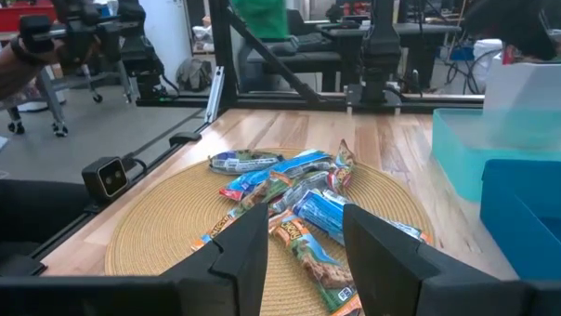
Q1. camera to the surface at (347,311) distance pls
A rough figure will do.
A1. 9 in

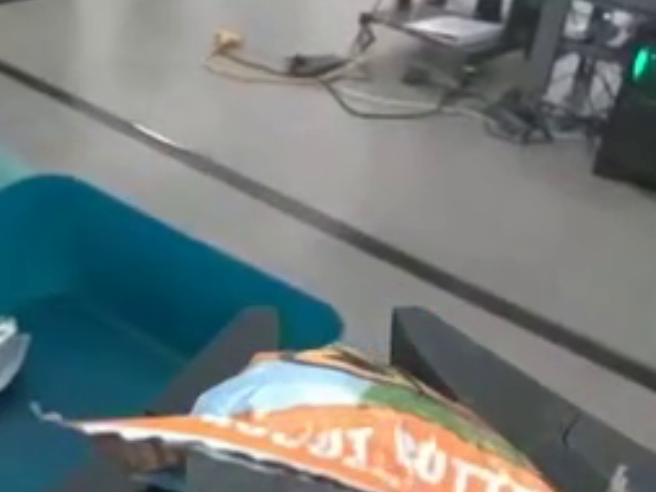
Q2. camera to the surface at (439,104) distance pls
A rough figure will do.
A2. 114 in

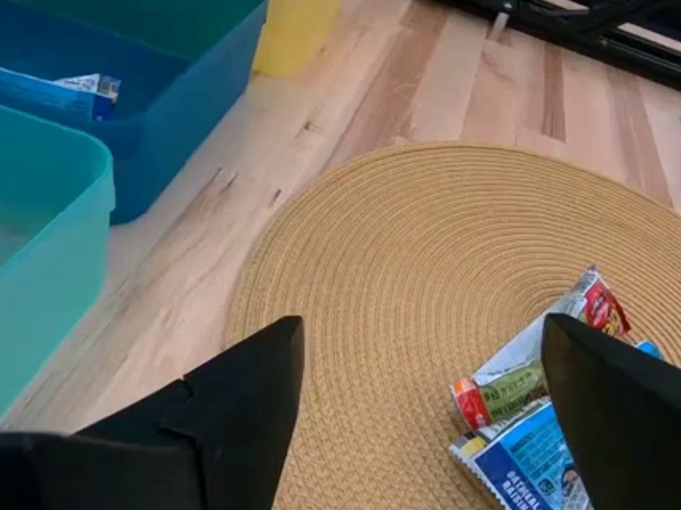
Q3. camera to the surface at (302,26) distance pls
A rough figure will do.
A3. 14 in

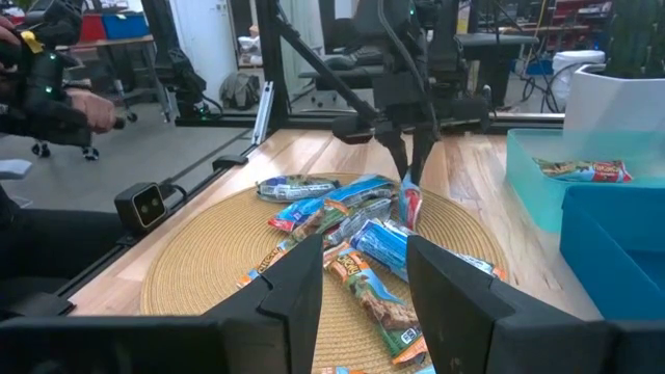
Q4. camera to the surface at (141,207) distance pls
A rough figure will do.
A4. 16 in

